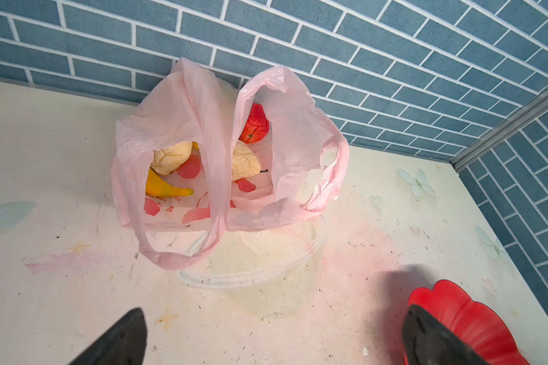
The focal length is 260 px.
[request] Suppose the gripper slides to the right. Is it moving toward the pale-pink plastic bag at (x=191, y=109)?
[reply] no
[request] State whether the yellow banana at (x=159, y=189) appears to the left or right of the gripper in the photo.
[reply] left
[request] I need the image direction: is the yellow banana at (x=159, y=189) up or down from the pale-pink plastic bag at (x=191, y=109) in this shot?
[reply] down
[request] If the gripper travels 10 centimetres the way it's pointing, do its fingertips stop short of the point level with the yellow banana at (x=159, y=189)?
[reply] yes
